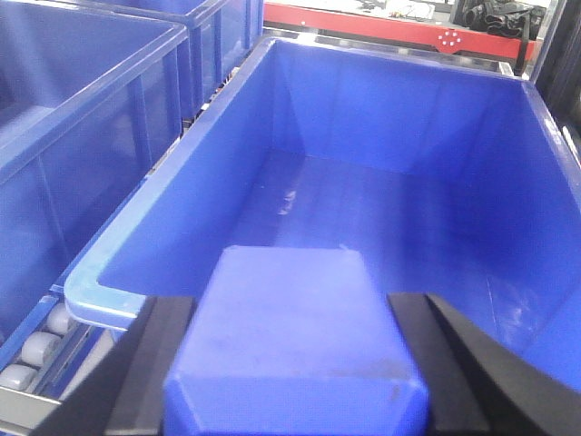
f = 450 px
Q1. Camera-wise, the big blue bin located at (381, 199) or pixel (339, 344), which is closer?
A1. pixel (339, 344)

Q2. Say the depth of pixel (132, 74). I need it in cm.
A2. 52.3 centimeters

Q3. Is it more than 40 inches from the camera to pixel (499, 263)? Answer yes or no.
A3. no

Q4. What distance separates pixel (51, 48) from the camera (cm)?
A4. 69.3 centimeters

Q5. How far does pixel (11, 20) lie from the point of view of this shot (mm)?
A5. 679 millimeters

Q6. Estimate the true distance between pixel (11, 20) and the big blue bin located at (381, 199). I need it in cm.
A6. 61.3 centimeters

